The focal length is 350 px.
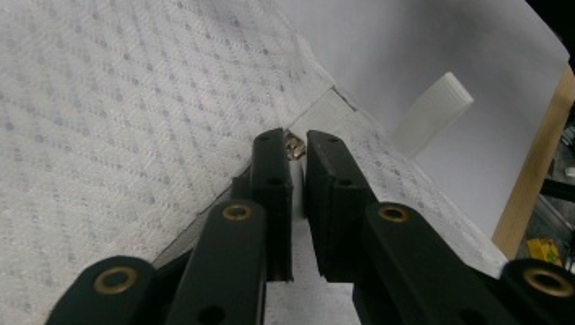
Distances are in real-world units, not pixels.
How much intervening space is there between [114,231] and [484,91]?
18.6cm

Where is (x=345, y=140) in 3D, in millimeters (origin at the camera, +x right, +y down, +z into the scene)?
(21, -8, 133)

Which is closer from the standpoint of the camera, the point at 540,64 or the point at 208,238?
the point at 208,238

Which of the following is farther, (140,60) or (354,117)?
(354,117)

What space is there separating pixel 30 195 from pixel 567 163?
167.8cm

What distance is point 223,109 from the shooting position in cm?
11.9

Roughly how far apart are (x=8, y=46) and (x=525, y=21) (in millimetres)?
276

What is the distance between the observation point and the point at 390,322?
65 mm

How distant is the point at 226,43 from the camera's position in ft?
0.417

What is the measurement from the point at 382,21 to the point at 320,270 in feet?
0.430

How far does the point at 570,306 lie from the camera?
56 millimetres

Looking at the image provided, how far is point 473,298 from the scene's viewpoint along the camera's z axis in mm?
53

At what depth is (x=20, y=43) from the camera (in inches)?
3.86

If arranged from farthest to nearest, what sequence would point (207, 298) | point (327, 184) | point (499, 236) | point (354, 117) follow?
point (499, 236), point (354, 117), point (327, 184), point (207, 298)

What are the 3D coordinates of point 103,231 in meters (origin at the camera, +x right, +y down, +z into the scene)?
(-0.050, 0.019, 0.092)

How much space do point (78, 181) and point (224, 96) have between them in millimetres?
52

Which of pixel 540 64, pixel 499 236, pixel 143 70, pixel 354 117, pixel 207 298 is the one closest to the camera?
pixel 207 298

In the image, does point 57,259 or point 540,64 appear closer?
point 57,259

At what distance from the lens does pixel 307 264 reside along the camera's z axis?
11.2 cm

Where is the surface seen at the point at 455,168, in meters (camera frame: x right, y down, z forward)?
(0.074, 0.003, 0.159)

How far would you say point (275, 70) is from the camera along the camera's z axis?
0.131 m

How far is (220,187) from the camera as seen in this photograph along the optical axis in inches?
4.30

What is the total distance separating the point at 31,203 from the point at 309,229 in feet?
0.249
